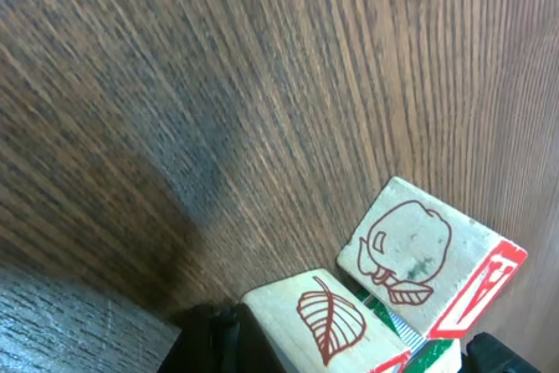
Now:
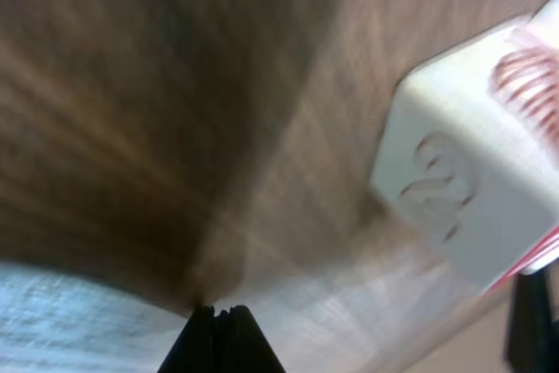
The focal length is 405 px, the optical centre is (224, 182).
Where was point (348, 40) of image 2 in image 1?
[200, 292]
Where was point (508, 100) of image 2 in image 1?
[310, 318]
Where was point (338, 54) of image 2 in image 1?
[195, 299]
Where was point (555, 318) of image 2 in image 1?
out of view
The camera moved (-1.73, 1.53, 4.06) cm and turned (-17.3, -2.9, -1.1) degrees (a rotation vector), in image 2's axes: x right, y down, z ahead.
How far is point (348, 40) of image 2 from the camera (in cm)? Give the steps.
In image 1: (200, 292)
Lens distortion: small
With the camera's turn undone = (200, 292) rotated by (17.3, 2.9, 1.1) degrees = (220, 167)
Shift in x = 220 - 348 = -128 px
Pixels from centre = 220 - 224 = -4 px
Depth = (focal length * move right - pixels from centre * move ahead) / shift = (405 * (-1.73) - (-4) * 4.06) / (-128) = (-700.65 - (-16.24)) / (-128) = -684.41 / (-128) = 5.3 cm
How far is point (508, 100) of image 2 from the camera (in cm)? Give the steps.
In image 1: (310, 318)
Lens distortion: small
With the camera's turn undone = (310, 318) rotated by (17.3, 2.9, 1.1) degrees = (325, 193)
Shift in x = 325 - 508 = -183 px
Pixels from centre = 325 - 224 = 101 px
Depth = (focal length * move right - pixels from centre * move ahead) / shift = (405 * (-1.73) - 101 * 4.06) / (-183) = (-700.65 - 410.06) / (-183) = -1110.71 / (-183) = 6.1 cm
